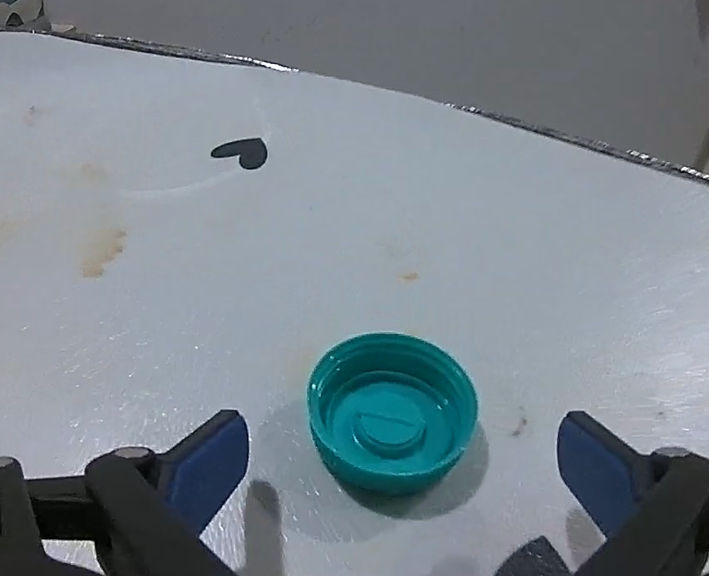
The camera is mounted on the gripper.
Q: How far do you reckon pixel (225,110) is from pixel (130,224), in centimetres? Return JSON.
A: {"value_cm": 10.2}
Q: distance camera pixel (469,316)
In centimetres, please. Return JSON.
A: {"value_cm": 22.7}
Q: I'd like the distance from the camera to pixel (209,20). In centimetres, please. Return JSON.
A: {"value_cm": 90.8}
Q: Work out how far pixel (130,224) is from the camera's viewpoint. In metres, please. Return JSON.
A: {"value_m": 0.248}
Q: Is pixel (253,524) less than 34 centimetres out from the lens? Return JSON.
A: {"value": true}
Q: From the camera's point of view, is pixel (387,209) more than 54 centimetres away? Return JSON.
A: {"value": false}
